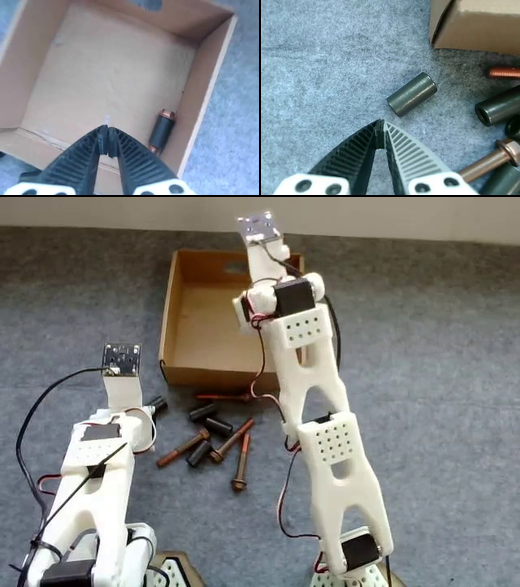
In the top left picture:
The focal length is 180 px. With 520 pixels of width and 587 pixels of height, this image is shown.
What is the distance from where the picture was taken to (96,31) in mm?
240

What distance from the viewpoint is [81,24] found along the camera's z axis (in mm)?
240

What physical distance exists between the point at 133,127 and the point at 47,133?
10.8cm

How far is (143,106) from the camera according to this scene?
23.1cm

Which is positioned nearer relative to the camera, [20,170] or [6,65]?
[6,65]

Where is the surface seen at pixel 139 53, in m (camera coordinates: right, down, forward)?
(0.009, -0.056, 0.237)

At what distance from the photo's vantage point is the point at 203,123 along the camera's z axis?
23.1 cm

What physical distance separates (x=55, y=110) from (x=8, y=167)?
95 millimetres

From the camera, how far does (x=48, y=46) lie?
0.759ft

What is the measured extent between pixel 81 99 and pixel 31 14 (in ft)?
0.34

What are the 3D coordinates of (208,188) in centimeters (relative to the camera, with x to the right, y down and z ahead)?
(9.3, 11.1, 22.4)

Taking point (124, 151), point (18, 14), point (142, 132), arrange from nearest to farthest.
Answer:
point (124, 151)
point (18, 14)
point (142, 132)

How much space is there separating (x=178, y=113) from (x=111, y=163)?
0.10 meters

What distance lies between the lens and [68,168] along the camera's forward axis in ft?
0.29

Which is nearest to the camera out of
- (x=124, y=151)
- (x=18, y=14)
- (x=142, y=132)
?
(x=124, y=151)

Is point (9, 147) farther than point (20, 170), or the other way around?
point (20, 170)

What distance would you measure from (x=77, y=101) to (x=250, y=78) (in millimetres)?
224

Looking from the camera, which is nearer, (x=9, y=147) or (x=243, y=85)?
(x=9, y=147)

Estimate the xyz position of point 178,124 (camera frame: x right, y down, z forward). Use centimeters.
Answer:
(5.1, 3.0, 20.0)

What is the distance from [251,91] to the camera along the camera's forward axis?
23.4cm

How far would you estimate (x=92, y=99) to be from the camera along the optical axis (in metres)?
0.23

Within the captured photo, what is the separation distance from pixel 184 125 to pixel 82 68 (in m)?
0.14

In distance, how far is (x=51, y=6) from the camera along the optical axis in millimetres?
208
